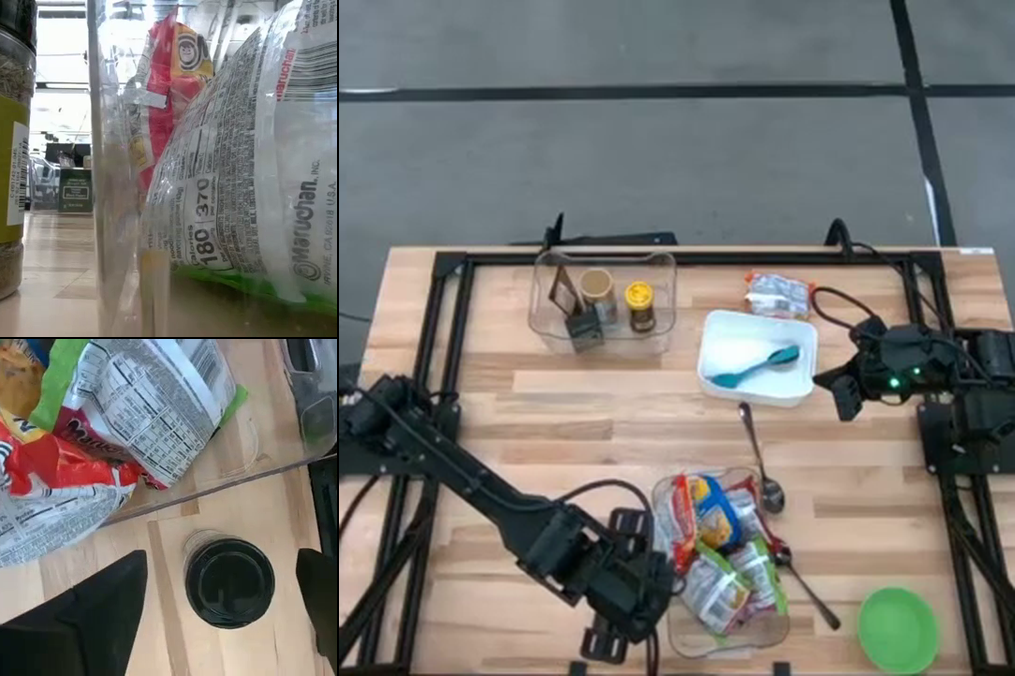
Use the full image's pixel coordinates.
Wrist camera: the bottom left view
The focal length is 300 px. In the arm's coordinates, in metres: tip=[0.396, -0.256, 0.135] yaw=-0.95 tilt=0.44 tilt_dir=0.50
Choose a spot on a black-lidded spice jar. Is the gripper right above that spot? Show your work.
Black-lidded spice jar: pixel (229, 583)
Spot straight below the gripper: (216, 556)
Error right in the image ≈ 0.007 m
Error up in the image ≈ -0.013 m
Image right, in the arm's axes = (cos(yaw), sin(yaw)) = (cos(-0.95), sin(-0.95)) = (0.582, -0.813)
Image up, in the arm's axes = (-sin(yaw), cos(yaw)) = (0.813, 0.582)
Move = error right * image right + error up * image up = 0.007 * (0.582, -0.813) + (-0.013) * (0.813, 0.582) = (-0.006, -0.013) m
Goal = tip + move = (0.396, -0.256) + (-0.006, -0.013) = (0.390, -0.269) m
Length of the move = sqrt((-0.006)^2 + (-0.013)^2) = 0.014 m
Lined up (within 0.02 m)? 0.014 < 0.02, so yes
